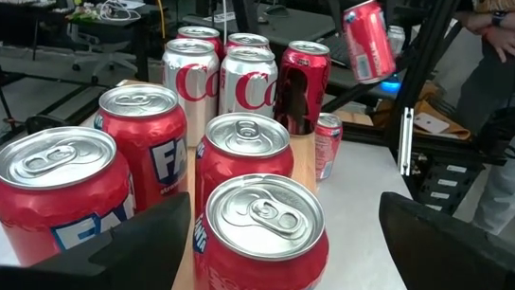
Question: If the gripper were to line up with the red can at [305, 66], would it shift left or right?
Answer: Right

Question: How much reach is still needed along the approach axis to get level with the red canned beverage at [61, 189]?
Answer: Around 3.0 cm

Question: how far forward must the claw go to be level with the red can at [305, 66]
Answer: Around 30.2 cm

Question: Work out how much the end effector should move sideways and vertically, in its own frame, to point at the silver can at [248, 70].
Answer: Left 1.8 cm; up 2.5 cm

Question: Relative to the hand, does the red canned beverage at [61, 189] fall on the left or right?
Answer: Left

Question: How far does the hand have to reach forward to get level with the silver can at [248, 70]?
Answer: Around 23.7 cm

